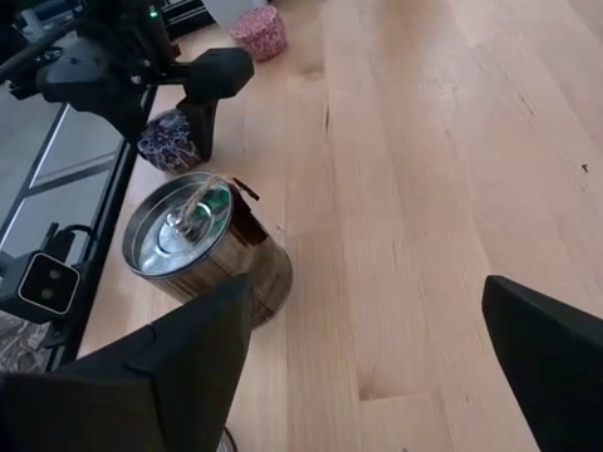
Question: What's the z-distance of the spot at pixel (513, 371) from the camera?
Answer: Estimated at 88 millimetres.

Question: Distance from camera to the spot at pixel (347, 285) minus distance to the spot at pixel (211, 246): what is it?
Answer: The spot at pixel (347, 285) is 54 millimetres farther back.

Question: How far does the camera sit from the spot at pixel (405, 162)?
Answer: The spot at pixel (405, 162) sits about 317 millimetres away.

